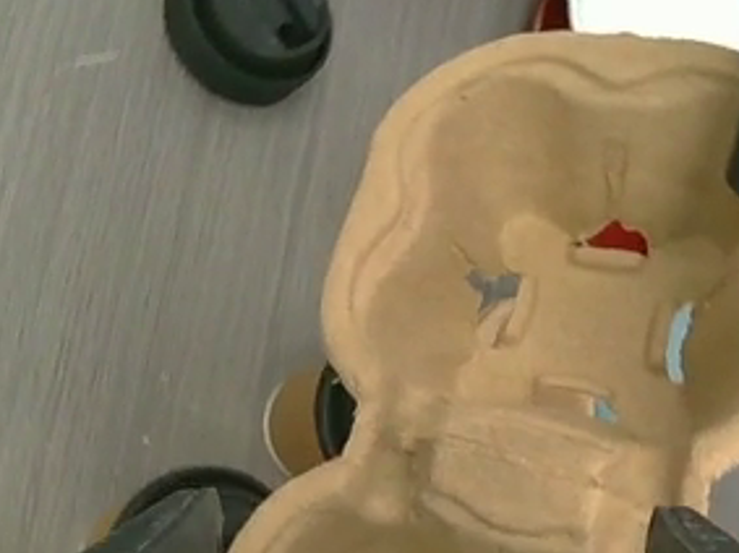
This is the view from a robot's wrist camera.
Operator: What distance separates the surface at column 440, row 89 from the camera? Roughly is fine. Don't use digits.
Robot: two hundred forty-three millimetres
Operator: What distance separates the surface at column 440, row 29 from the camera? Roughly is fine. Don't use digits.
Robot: six hundred ninety millimetres
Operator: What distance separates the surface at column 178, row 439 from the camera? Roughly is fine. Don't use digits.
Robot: five hundred forty-two millimetres
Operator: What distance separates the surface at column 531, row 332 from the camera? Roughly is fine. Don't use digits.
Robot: two hundred fifty-one millimetres
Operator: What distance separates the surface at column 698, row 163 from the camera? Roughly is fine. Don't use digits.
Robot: two hundred thirty-two millimetres
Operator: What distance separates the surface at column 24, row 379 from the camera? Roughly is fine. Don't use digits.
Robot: five hundred seven millimetres
